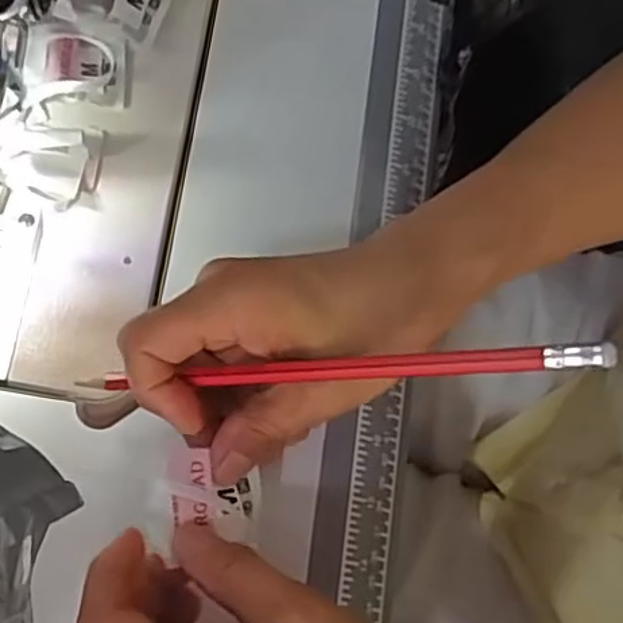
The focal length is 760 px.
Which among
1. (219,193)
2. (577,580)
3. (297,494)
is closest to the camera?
(297,494)

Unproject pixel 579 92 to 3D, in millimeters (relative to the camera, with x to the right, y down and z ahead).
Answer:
(108, -91, 363)

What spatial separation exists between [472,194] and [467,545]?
0.732 feet

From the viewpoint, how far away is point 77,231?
0.329 meters

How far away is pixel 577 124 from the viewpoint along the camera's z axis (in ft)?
1.152

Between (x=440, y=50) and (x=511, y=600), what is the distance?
0.975 ft

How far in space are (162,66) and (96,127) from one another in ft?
0.146

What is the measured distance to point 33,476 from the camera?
0.632ft

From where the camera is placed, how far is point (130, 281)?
32.7cm

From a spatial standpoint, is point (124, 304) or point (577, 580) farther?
point (577, 580)

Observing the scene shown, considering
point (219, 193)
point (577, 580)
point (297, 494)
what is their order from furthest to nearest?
point (577, 580) > point (219, 193) > point (297, 494)

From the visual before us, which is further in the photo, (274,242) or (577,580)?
(577,580)

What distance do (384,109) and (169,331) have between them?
0.593ft

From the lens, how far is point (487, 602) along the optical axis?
44.3cm

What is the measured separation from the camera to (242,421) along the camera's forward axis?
0.886ft

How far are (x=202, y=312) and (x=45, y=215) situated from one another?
121 mm

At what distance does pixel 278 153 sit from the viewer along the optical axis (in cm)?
35.9

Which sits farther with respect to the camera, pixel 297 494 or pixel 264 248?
pixel 264 248

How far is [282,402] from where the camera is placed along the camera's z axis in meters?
0.269

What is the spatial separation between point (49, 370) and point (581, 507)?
0.283m

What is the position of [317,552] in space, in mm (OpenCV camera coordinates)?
(1, 96, 301)

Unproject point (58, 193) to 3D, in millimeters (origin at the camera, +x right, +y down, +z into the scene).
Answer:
(-113, -53, 328)

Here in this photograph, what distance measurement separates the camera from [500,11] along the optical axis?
0.564 meters
